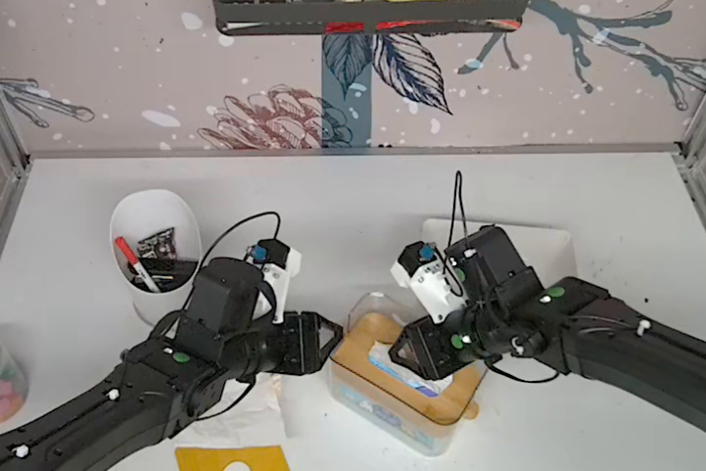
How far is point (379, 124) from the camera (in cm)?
126.0
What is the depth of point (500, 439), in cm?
91.6
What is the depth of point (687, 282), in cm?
106.4
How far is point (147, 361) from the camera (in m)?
0.64
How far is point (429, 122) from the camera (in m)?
1.26
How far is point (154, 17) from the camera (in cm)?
109.1
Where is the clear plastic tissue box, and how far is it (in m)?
(367, 405), 0.901 m
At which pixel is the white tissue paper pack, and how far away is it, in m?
(253, 417), 0.854 m
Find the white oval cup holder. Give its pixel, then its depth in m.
(157, 238), 0.987 m
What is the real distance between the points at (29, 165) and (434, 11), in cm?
76.5
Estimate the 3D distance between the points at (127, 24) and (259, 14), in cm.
28.0
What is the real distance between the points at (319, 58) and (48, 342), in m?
0.60
